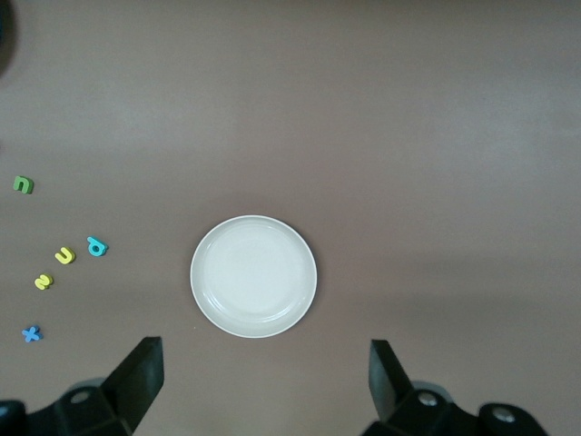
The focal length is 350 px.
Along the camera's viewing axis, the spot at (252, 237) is 559 mm out.
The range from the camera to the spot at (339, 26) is 519 mm.
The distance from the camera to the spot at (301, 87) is 532 mm.
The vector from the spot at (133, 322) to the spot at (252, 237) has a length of 253 mm.
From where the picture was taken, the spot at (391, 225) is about 556 mm away.
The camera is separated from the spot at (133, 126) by 547 mm.
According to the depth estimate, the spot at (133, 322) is 590 mm from the camera.
